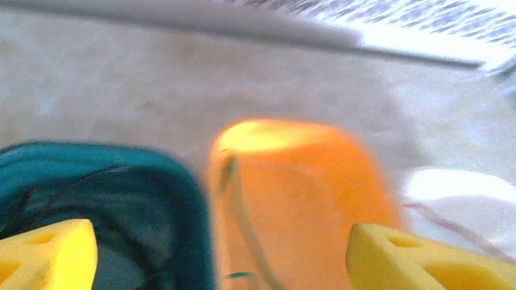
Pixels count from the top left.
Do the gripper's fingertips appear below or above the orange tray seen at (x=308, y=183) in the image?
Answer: below
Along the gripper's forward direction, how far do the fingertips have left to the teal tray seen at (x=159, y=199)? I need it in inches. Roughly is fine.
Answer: about 7 in
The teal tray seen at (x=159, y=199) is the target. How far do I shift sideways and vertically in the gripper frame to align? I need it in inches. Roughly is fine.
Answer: left: 2 in, then down: 6 in
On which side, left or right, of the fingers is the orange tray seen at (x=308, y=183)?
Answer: right
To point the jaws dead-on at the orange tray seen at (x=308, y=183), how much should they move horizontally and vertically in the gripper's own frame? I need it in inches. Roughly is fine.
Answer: right: 3 in, then down: 7 in
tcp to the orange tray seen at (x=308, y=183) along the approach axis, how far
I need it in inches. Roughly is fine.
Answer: about 10 in
